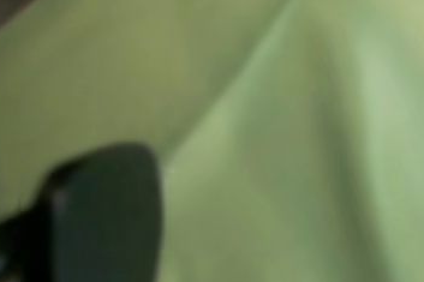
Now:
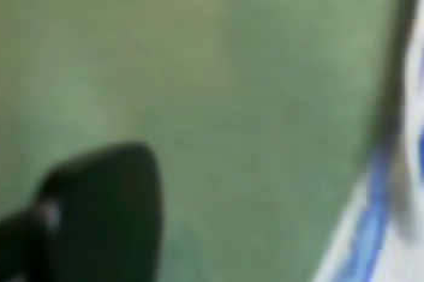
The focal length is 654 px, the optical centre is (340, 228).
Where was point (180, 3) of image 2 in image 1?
out of view
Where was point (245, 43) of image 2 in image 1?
out of view
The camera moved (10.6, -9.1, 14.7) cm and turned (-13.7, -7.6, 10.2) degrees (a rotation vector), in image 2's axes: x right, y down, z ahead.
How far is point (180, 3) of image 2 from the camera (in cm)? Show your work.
Match in image 1: out of view, so can't triangulate
Depth ≈ 14.2 cm
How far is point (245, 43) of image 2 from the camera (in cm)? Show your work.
Match in image 1: out of view, so can't triangulate
Depth ≈ 14.0 cm
